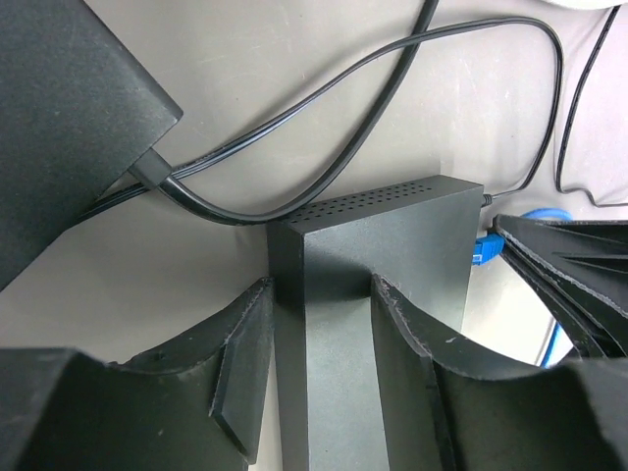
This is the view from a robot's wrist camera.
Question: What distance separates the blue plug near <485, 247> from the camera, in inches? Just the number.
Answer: 8.2

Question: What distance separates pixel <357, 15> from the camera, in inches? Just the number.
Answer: 5.3

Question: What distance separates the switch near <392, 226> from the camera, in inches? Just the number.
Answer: 5.7

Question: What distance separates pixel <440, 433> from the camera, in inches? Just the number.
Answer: 2.4

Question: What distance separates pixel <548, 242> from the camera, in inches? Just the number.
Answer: 8.3

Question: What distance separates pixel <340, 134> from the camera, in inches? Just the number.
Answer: 5.8

